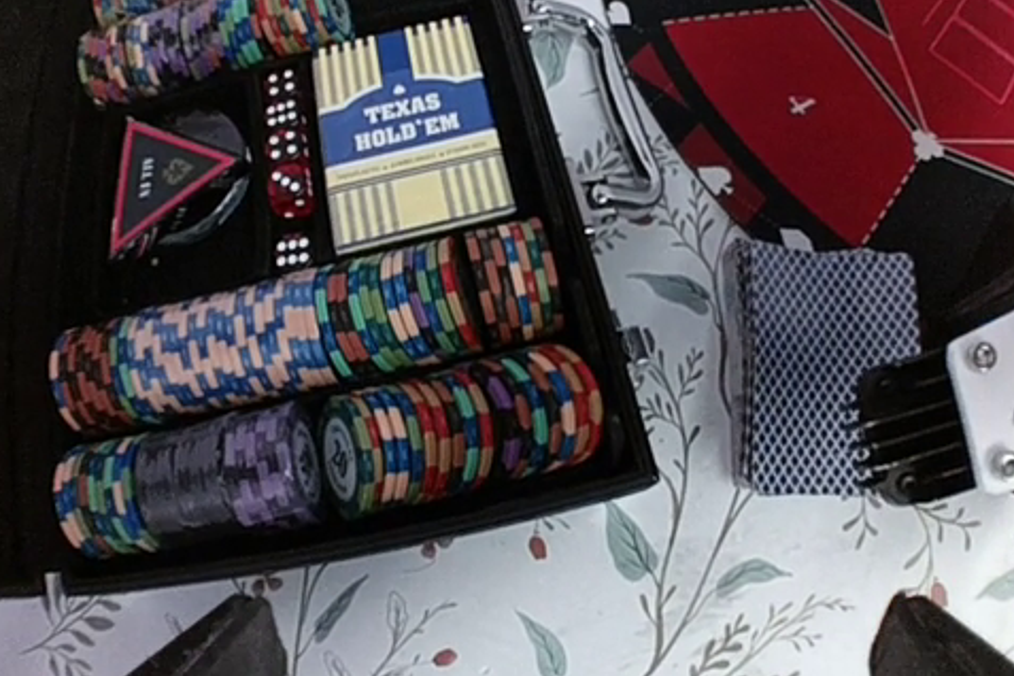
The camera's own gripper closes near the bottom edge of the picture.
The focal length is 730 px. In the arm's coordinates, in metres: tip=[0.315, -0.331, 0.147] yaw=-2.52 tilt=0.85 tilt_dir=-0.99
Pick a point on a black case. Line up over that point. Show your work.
Black case: pixel (9, 166)
Going straight down, the gripper lands at: (559, 605)
Offset right in the image ~ -0.231 m
Offset up in the image ~ 0.146 m
Image right, in the arm's axes = (cos(yaw), sin(yaw)) = (cos(-2.52), sin(-2.52)) = (-0.813, -0.582)
Image up, in the arm's axes = (-sin(yaw), cos(yaw)) = (0.582, -0.813)
Move = offset right * image right + offset up * image up = -0.231 * (-0.813, -0.582) + 0.146 * (0.582, -0.813) = (0.273, 0.016) m
Goal = tip + move = (0.315, -0.331) + (0.273, 0.016) = (0.588, -0.315) m
Distance to move = sqrt(0.273**2 + 0.016**2) = 0.273 m
Lined up before moving (within 0.02 m)? 0.273 >= 0.02, so no
